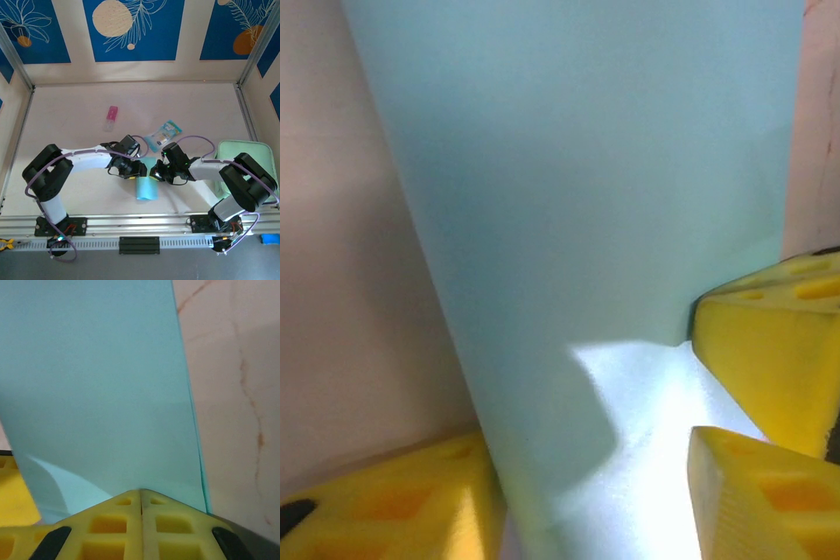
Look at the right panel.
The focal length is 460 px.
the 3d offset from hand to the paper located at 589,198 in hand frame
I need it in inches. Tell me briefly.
Move 0.1 inches left, 1.9 inches up and 0.5 inches forward.
